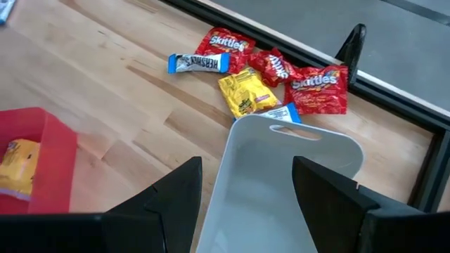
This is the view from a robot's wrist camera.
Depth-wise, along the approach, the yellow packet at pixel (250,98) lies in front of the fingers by 21.8 cm.
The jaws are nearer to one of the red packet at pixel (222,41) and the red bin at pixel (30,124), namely the red packet.
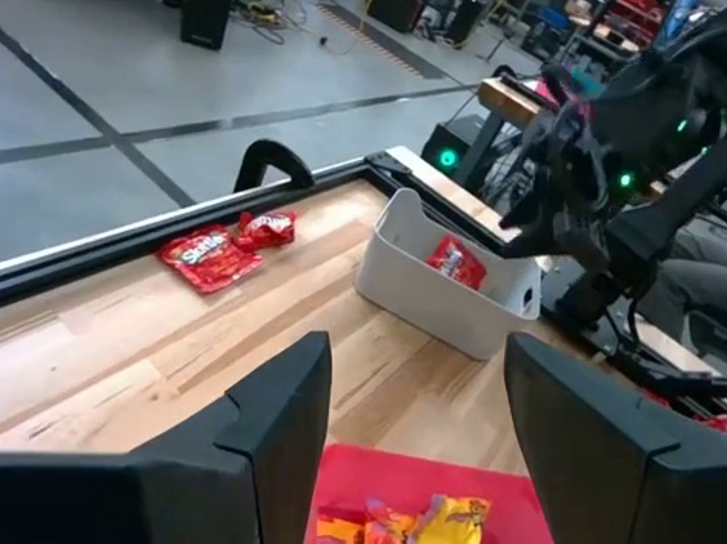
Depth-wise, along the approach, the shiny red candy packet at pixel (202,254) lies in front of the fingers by 36.6 cm.
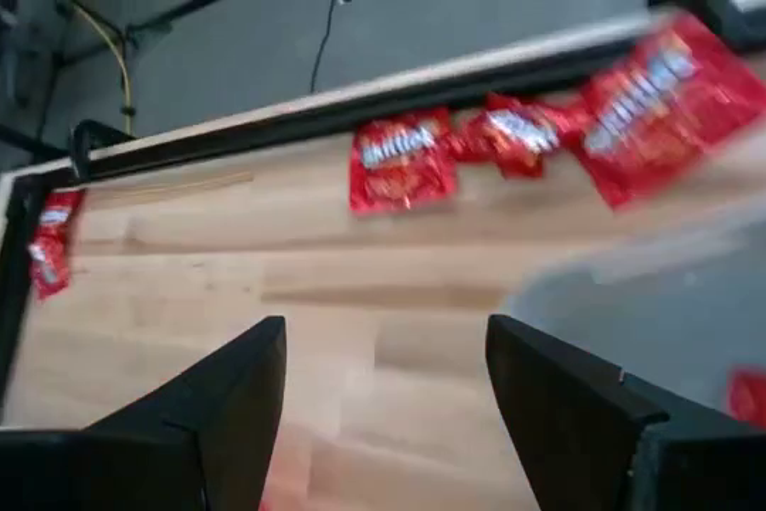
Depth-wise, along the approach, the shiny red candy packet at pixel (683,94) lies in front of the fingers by 15.2 cm.
